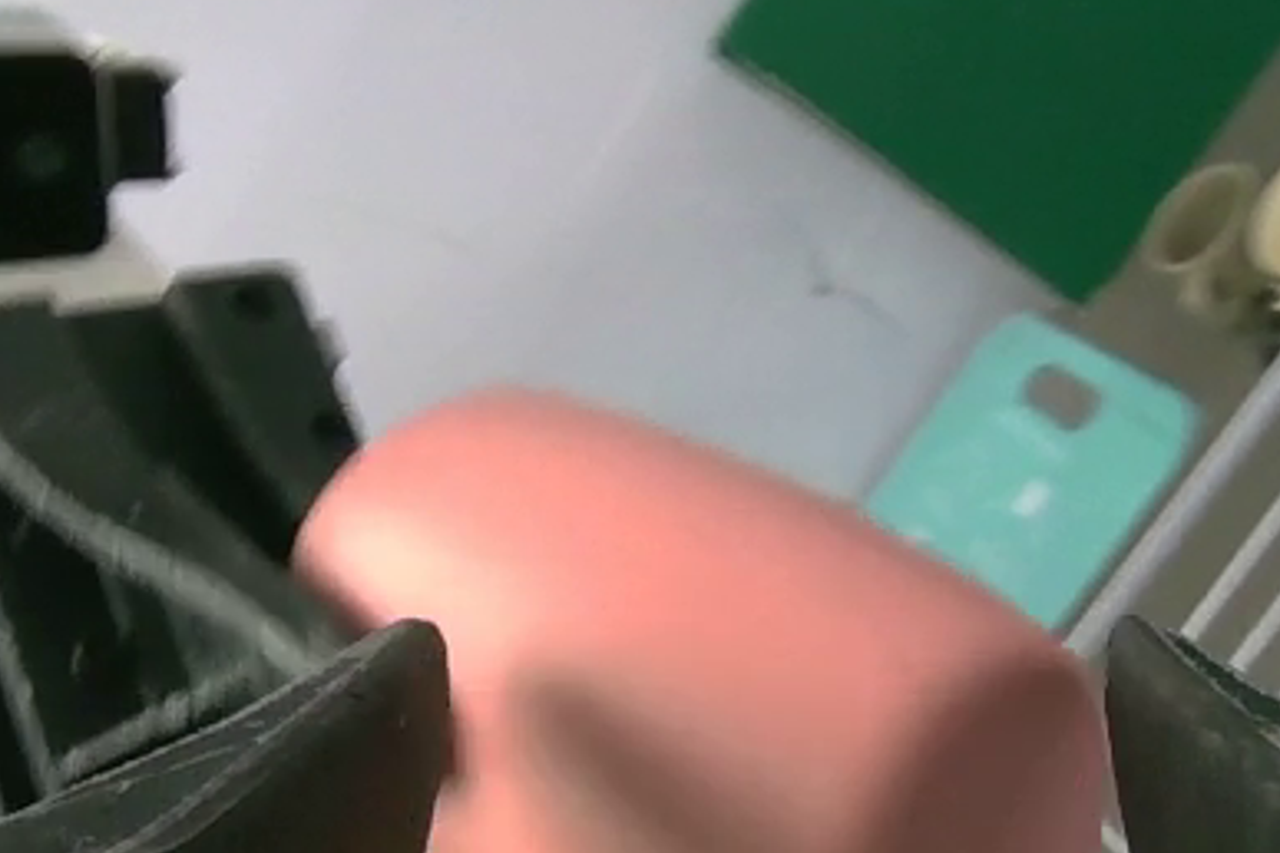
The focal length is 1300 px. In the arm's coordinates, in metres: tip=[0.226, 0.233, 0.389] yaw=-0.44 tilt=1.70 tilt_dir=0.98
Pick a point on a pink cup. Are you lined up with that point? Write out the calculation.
Pink cup: pixel (785, 771)
Going straight down, the gripper lands at: (777, 642)
Error right in the picture: about 0.001 m
Error up in the picture: about -0.018 m
Picture right, in the arm's axes = (cos(yaw), sin(yaw)) = (cos(-0.44), sin(-0.44)) = (0.905, -0.426)
Picture up, in the arm's axes = (-sin(yaw), cos(yaw)) = (0.426, 0.905)
Move = error right * picture right + error up * picture up = 0.001 * (0.905, -0.426) + (-0.018) * (0.426, 0.905) = (-0.007, -0.017) m
New position = tip + move = (0.226, 0.233) + (-0.007, -0.017) = (0.219, 0.216) m
Distance to move = sqrt((-0.007)^2 + (-0.017)^2) = 0.018 m
Lined up (within 0.02 m)? 0.018 < 0.02, so yes
